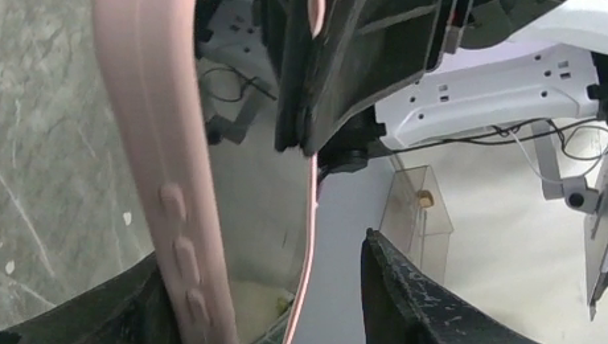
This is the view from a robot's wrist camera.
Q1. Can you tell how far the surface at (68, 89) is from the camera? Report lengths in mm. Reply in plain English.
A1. The surface at (68, 89) has a depth from the camera of 421 mm.

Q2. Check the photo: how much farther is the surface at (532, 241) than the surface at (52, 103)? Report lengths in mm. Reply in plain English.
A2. How much farther the surface at (532, 241) is than the surface at (52, 103) from the camera: 990 mm.

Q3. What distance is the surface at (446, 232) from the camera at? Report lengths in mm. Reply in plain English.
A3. In this image, the depth of the surface at (446, 232) is roughly 1083 mm.

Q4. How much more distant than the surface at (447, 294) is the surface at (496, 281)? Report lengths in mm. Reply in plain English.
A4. Relative to the camera, the surface at (496, 281) is deeper than the surface at (447, 294) by 1475 mm.

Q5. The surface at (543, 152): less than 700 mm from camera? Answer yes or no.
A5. no

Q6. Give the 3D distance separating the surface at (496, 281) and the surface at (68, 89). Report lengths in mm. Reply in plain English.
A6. The estimated distance from the surface at (68, 89) to the surface at (496, 281) is 1400 mm.

